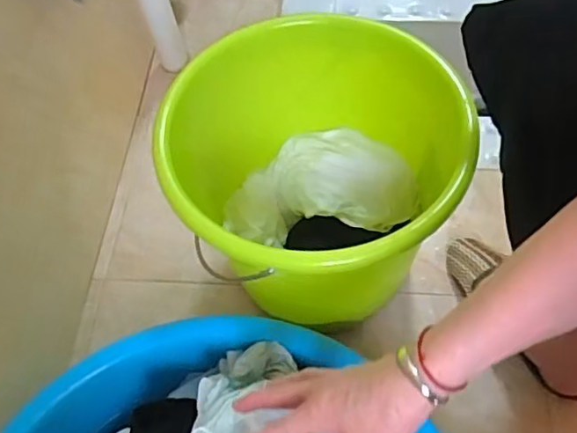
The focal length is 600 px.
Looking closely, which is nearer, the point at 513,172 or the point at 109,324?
the point at 513,172

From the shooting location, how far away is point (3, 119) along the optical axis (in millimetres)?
640

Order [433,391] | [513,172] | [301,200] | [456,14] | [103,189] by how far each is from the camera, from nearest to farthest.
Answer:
[433,391] → [513,172] → [301,200] → [103,189] → [456,14]

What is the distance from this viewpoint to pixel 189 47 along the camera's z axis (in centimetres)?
111.9

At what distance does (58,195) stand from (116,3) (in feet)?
0.994

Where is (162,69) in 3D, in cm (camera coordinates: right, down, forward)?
(-21.8, -25.6, 103.7)

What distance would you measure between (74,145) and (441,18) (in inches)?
27.18

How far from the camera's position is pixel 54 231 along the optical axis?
0.749 meters

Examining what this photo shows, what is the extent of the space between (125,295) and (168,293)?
0.205 feet

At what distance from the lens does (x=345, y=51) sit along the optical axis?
2.150 feet

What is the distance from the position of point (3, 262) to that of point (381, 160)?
1.477ft

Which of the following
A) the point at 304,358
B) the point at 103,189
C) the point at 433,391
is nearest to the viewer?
the point at 433,391

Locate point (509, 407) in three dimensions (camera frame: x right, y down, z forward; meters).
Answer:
(0.273, 0.235, 0.732)

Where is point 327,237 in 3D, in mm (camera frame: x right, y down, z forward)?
(51, 26, 766)

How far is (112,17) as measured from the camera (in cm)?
86.2

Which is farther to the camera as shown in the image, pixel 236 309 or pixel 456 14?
pixel 456 14

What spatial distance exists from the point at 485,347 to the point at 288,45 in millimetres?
407

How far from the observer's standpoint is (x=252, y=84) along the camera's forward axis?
0.689 metres

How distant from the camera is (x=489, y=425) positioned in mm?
728

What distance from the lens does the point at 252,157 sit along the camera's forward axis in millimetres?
792

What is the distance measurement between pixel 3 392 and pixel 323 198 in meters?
0.414

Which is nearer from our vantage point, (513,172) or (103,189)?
(513,172)

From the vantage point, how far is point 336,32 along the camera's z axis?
653mm
